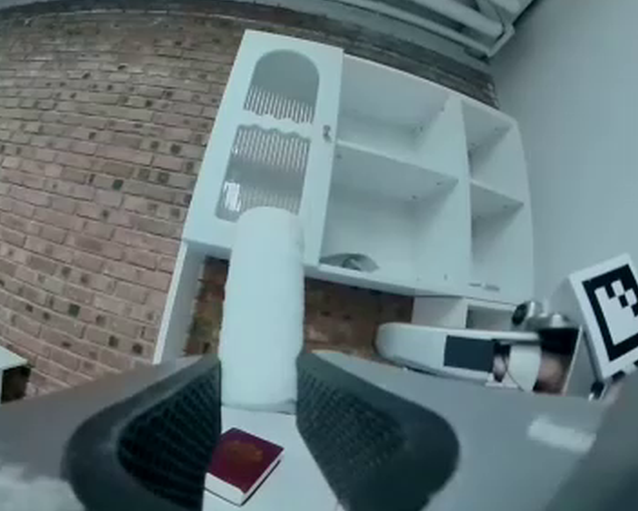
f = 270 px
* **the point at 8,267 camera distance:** 57.5 centimetres
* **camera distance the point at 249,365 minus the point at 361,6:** -87.0 centimetres
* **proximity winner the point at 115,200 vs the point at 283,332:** The point at 283,332
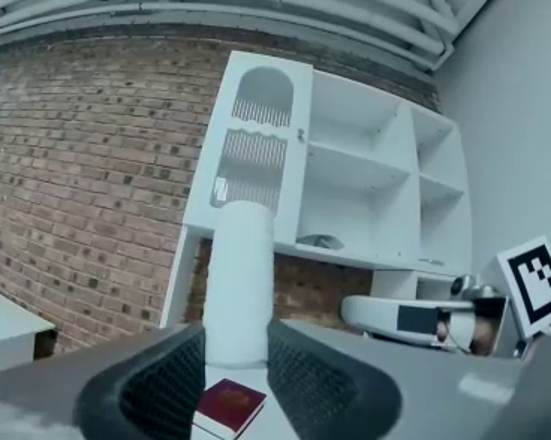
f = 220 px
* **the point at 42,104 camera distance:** 73.1 centimetres
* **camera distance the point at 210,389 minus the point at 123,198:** -22.9 centimetres
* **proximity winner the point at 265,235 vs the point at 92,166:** The point at 265,235
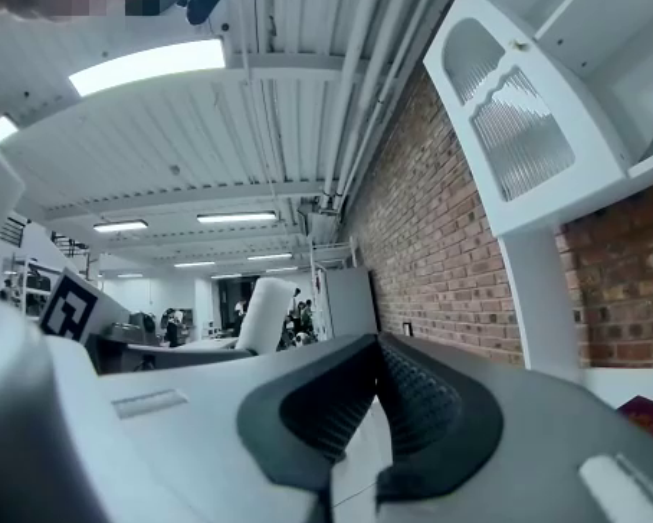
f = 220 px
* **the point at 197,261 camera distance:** 507.9 centimetres
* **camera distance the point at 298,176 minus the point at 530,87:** 264.2 centimetres
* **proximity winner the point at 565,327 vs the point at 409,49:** The point at 565,327
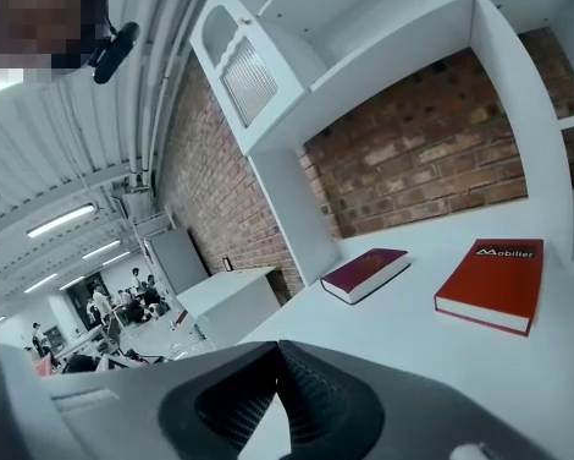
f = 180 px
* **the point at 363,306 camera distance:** 38.7 centimetres
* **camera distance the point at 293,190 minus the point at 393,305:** 33.0 centimetres
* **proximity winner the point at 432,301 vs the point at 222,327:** The point at 432,301
